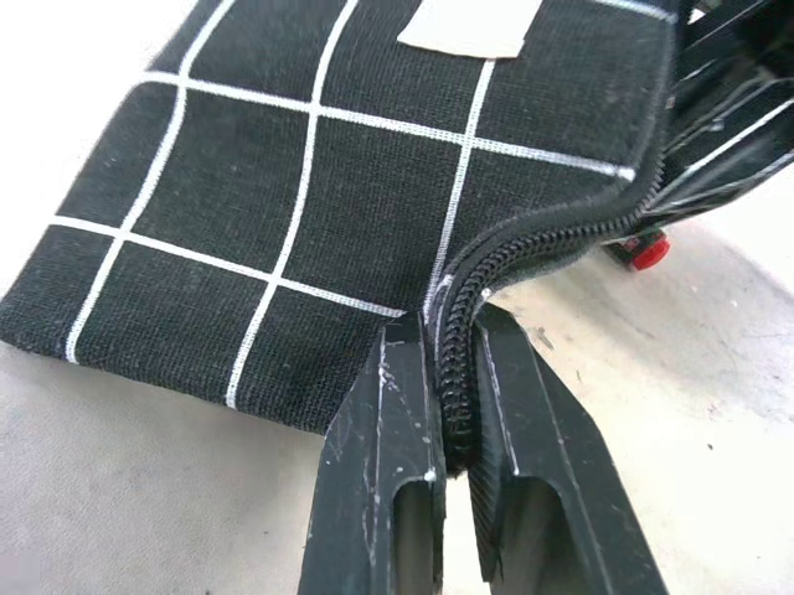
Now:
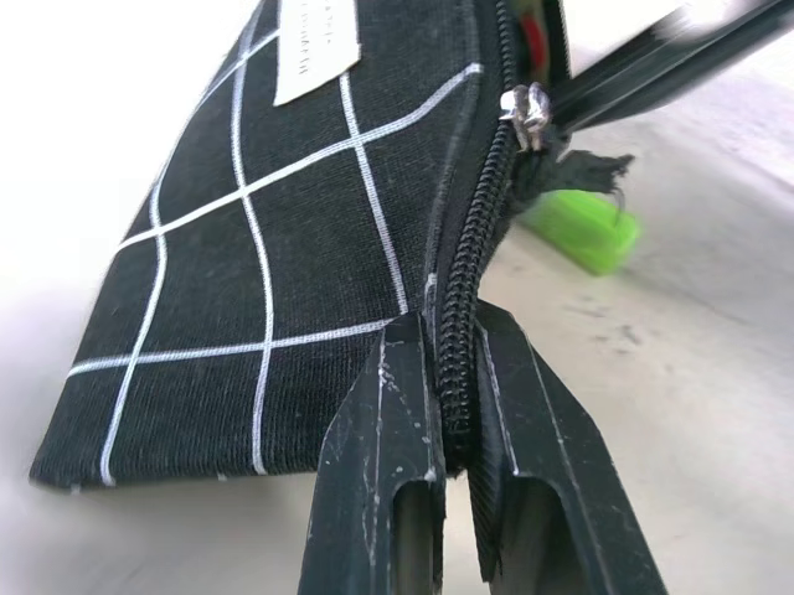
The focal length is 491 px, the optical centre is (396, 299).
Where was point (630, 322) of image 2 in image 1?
hidden
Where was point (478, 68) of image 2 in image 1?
moved
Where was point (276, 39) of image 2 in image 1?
out of view
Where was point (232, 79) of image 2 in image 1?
out of view
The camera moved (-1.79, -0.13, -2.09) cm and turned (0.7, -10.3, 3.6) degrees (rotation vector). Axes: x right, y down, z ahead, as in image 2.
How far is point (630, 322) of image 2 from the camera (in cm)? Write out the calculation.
Same point in image 1: hidden, so can't triangulate
Depth ≈ 17.7 cm
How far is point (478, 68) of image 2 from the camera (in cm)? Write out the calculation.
Same point in image 1: it moved, so can't triangulate
Depth ≈ 10.2 cm
